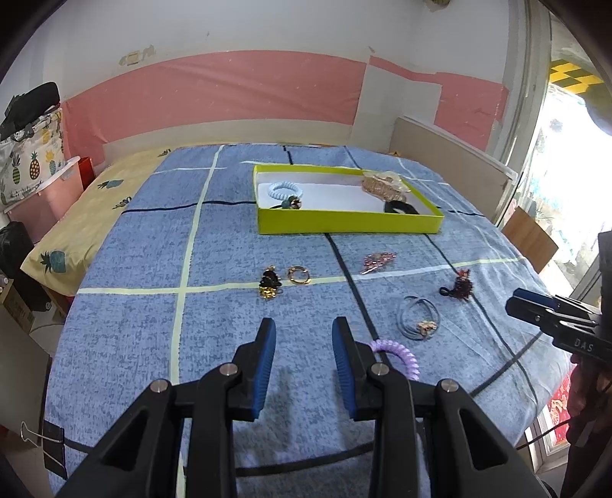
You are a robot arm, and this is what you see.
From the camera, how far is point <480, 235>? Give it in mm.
approximately 363 millimetres
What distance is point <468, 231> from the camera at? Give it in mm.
approximately 362 millimetres
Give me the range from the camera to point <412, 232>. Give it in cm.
approximately 31.7 centimetres
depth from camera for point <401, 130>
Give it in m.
approximately 1.287 metres
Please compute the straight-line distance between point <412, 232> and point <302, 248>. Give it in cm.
approximately 17.4 centimetres
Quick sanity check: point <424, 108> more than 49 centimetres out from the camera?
yes
